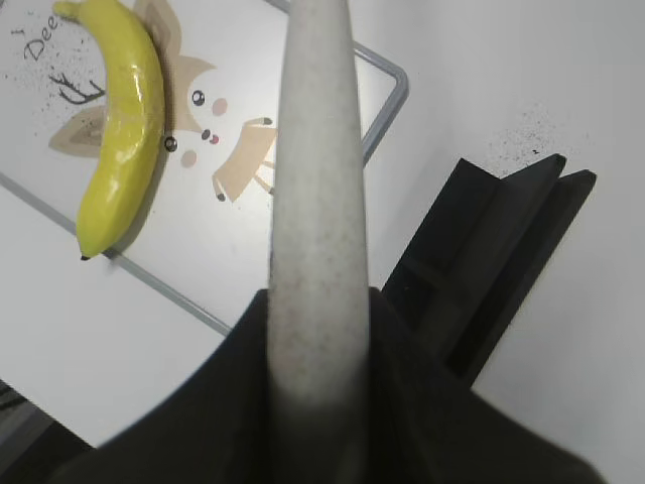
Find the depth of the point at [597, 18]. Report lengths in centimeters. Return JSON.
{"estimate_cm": 31.8}

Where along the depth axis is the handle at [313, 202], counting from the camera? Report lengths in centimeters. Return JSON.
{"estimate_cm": 9.2}

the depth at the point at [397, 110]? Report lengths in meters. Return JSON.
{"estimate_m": 0.333}

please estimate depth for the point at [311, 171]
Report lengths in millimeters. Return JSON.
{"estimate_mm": 93}

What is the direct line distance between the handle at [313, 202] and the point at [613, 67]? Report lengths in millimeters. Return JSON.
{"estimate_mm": 307}

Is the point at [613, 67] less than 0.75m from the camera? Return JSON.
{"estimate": true}

